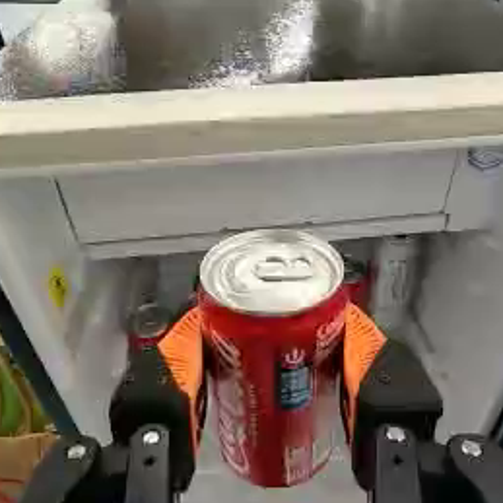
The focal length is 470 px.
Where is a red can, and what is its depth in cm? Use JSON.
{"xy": [274, 298], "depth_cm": 16.5}
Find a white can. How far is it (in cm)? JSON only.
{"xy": [395, 263], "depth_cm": 57.8}
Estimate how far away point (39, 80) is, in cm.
31.5
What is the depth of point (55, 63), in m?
0.34
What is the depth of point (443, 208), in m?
0.42
